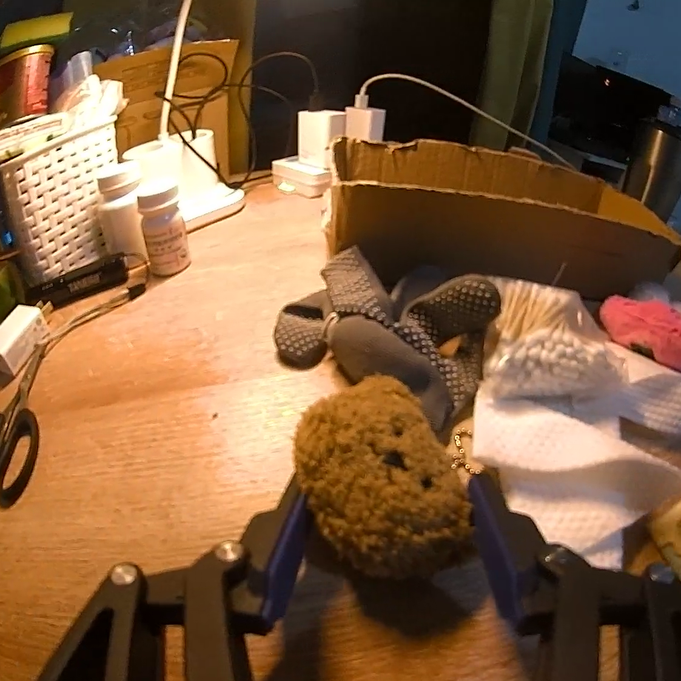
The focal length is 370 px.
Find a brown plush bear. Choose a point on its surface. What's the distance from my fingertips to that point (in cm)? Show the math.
Where the fingertips would meet: at (388, 486), depth ~ 13.1 cm
Brown plush bear: at (386, 499), depth ~ 9.7 cm
Ahead = object depth - fingertip depth = 9.7 - 13.1 = -3.4 cm
Right of the fingertips ~ 0.0 cm
Down from the fingertips ~ -0.5 cm
Total distance = sqrt(ahead**2 + right**2 + down**2) = sqrt((-3.4)**2 + 0.0**2 + (-0.5)**2) = 3.4 cm
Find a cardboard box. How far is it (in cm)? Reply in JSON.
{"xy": [464, 209], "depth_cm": 17.6}
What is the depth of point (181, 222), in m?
0.199
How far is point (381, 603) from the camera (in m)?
0.108
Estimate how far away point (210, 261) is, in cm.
22.9
